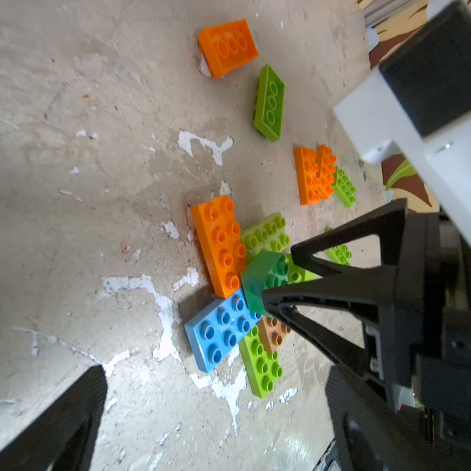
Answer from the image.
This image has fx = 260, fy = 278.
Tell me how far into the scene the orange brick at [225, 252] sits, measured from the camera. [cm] approx. 18.4 cm
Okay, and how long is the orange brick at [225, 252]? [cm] approx. 6.2 cm
